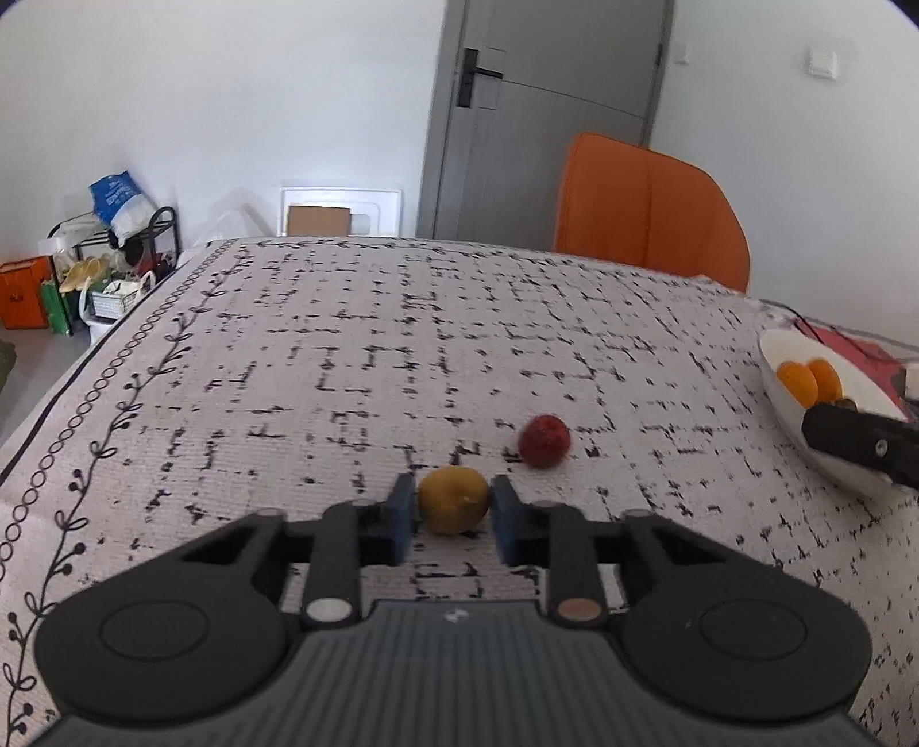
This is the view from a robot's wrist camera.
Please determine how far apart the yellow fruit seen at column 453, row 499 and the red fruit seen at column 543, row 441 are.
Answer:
6.7 centimeters
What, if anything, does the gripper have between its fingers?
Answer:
It has a small, round, yellowish-brown object that looks like a fruit between its fingertips.
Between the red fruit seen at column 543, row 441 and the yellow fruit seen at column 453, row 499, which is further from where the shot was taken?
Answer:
the red fruit
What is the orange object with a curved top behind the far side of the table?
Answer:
It is the back of a chair.
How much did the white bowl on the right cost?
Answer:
I can't tell what the bowl cost from a photo.
